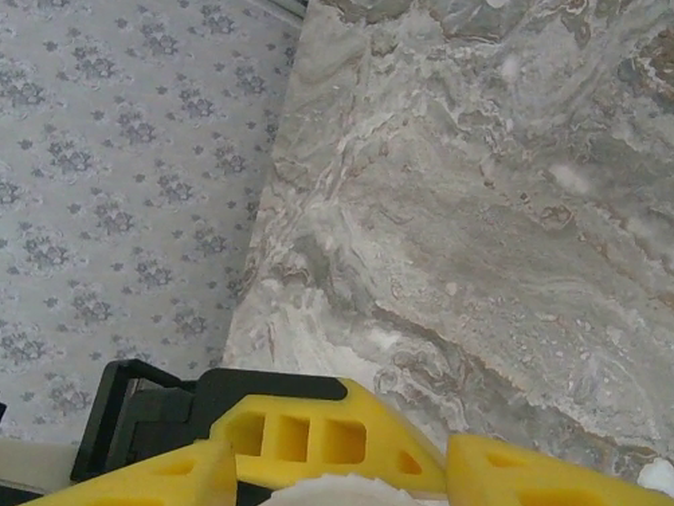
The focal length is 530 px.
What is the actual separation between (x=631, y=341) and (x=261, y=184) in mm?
567

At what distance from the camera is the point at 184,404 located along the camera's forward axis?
6.22 inches

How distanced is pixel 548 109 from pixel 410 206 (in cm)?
13.7

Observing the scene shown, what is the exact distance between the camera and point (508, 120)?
38.8 centimetres

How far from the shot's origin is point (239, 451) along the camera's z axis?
0.150m

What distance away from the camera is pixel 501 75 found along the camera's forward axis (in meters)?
0.403

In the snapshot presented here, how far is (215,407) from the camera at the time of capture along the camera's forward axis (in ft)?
0.508

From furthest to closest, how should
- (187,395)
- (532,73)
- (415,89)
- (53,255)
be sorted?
(53,255) → (415,89) → (532,73) → (187,395)

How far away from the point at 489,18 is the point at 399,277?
223 mm

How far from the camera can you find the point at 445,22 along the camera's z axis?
46.9 centimetres

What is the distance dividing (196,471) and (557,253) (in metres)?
0.305

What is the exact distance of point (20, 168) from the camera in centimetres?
59.1

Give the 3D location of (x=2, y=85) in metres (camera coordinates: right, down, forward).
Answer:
(-0.368, -0.184, 0.573)

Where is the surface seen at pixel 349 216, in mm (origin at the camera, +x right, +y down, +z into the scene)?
(13, -36, 524)

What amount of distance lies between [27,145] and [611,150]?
1.933 ft

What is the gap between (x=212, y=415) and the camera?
0.505ft

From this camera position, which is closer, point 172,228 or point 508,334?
point 508,334

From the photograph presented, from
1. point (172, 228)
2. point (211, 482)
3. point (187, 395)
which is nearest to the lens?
point (211, 482)

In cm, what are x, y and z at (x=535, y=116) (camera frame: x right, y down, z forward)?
(13.9, -9.6, 36.9)

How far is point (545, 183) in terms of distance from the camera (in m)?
0.350

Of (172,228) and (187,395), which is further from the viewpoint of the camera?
(172,228)

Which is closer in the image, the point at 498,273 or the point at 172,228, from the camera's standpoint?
the point at 498,273

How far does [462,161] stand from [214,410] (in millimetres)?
317
